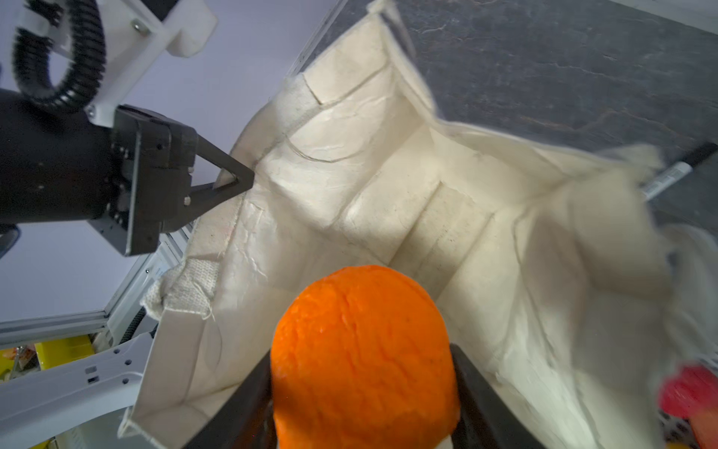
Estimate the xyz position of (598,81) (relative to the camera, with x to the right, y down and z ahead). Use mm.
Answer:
(321, -171, 343)

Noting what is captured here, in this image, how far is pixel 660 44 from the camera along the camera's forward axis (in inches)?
12.89

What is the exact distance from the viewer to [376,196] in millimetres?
317

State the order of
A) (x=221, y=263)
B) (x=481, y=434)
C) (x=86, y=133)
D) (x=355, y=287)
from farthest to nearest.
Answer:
(x=221, y=263) > (x=86, y=133) > (x=355, y=287) > (x=481, y=434)

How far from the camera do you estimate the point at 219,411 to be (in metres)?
0.064

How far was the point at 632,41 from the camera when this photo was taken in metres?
0.338

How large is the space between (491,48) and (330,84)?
368mm

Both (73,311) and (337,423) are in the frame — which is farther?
(73,311)

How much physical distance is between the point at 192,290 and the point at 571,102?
493mm

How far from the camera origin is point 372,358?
7.0cm

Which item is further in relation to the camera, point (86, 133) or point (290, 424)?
point (86, 133)

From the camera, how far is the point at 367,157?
23.1 cm

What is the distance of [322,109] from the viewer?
0.177 metres

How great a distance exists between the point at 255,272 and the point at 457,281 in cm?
24.1

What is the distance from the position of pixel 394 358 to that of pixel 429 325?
1.7 centimetres

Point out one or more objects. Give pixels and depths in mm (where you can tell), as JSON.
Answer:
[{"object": "marker pen", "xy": [676, 170]}, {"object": "orange", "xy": [361, 342], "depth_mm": 72}]

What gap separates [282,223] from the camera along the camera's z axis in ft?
0.835

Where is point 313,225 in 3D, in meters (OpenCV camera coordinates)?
(-0.056, 0.010, 0.291)
